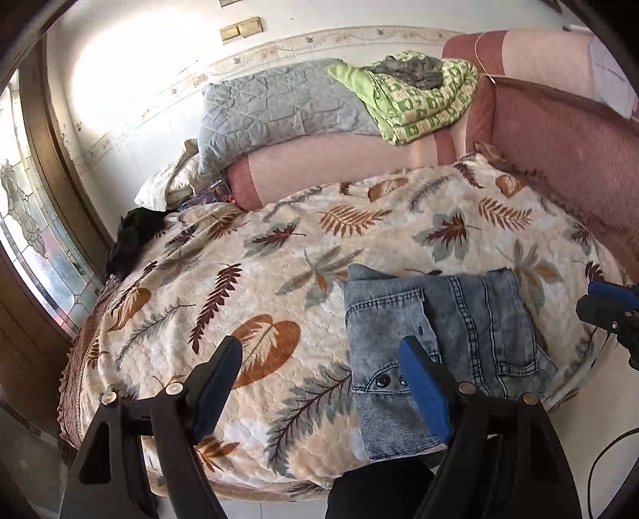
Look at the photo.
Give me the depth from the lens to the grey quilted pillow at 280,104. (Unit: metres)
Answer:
0.62 metres
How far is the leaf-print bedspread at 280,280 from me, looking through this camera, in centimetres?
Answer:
44 centimetres
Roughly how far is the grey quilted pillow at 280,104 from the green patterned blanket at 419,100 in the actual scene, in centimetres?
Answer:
42 centimetres
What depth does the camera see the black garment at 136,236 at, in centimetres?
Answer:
68 centimetres
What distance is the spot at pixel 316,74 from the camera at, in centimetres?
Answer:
63 centimetres
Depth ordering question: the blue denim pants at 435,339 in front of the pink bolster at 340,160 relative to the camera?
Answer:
Yes
